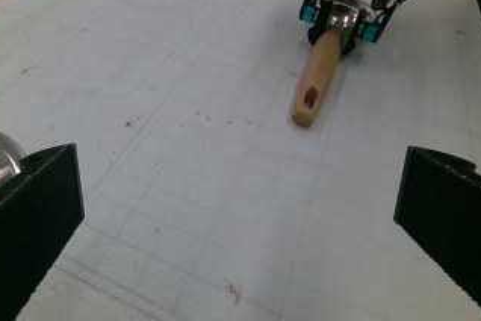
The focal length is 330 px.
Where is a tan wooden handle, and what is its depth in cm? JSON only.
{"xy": [318, 74], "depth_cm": 25.7}
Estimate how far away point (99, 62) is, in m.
0.293
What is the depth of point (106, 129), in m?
0.239
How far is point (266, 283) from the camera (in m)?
0.167
